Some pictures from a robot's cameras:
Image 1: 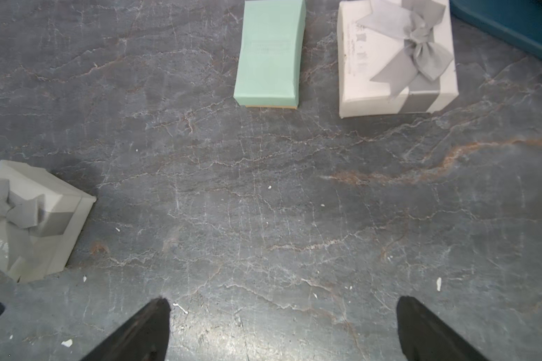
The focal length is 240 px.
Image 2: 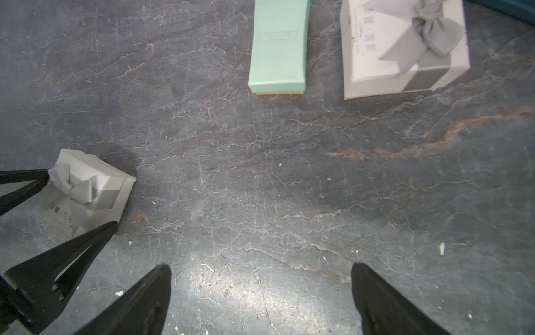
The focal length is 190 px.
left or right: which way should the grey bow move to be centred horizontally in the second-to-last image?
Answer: Left
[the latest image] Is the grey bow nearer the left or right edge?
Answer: Right
